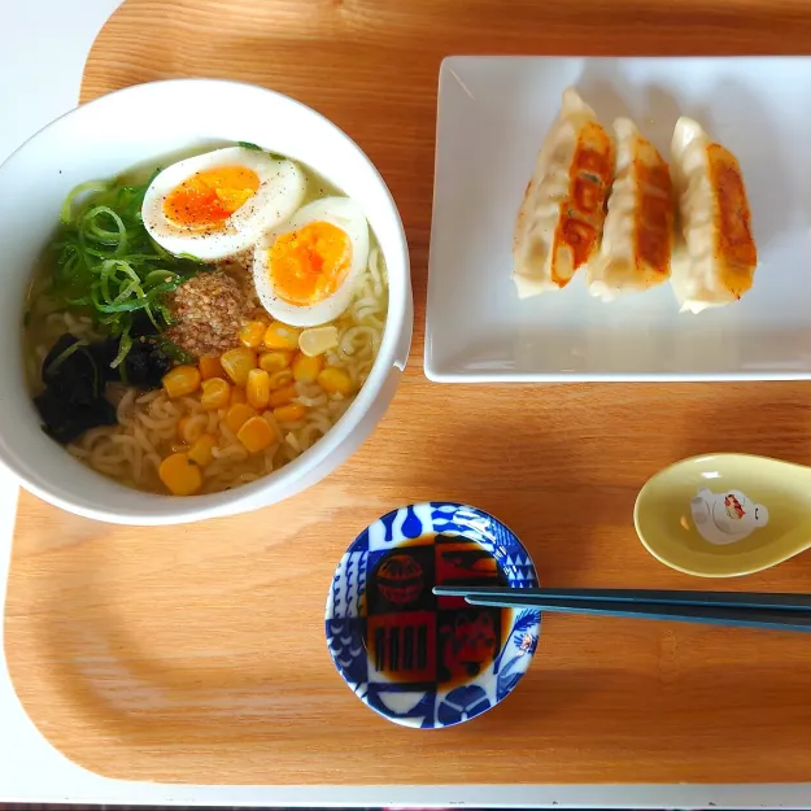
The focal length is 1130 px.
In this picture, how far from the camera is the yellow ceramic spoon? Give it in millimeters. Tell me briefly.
The depth at the yellow ceramic spoon is 416mm.
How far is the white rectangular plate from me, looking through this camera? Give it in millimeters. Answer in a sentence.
The camera is separated from the white rectangular plate by 466mm.
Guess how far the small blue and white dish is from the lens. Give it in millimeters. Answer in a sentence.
From the viewpoint of this photo, the small blue and white dish is 394mm away.
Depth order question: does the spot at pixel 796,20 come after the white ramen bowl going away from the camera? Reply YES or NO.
YES
